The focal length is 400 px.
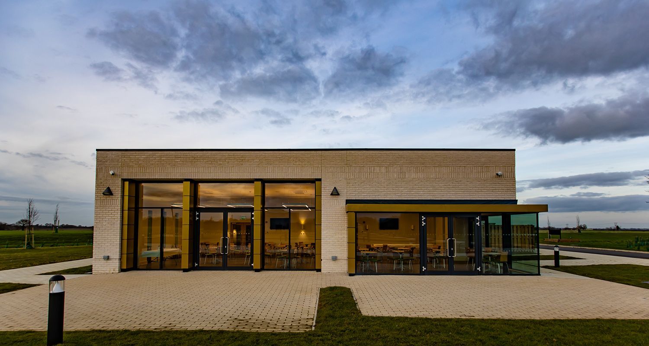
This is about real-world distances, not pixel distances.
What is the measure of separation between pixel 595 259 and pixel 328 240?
15079 millimetres

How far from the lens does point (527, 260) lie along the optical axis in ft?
47.1

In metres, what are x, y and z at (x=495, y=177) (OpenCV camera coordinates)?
(6.57, 0.16, 15.42)

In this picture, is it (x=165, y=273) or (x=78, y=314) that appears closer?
(x=78, y=314)

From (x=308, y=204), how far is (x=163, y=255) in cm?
596

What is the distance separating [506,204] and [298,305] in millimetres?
8971

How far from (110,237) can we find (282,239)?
6444 mm

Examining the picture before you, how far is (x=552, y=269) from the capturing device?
53.6ft

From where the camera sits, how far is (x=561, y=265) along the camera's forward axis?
17781 mm

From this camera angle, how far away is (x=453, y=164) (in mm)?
15438

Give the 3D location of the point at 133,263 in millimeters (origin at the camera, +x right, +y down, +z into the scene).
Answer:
(-7424, 3514, 15617)

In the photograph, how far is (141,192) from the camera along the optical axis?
15.9 metres

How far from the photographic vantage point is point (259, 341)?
21.2 feet

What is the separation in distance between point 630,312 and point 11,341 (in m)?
11.8

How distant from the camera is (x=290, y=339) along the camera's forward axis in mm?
6590

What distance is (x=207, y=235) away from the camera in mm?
15461

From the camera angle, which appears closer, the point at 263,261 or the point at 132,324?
the point at 132,324

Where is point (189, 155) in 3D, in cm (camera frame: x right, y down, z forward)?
(-519, -66, 1539)

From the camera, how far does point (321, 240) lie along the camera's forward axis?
1495 cm

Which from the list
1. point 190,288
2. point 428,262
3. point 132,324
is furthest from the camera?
point 428,262

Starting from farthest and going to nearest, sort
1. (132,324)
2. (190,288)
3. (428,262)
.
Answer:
(428,262), (190,288), (132,324)

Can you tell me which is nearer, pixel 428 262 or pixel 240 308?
pixel 240 308

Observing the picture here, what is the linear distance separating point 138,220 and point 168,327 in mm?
9542
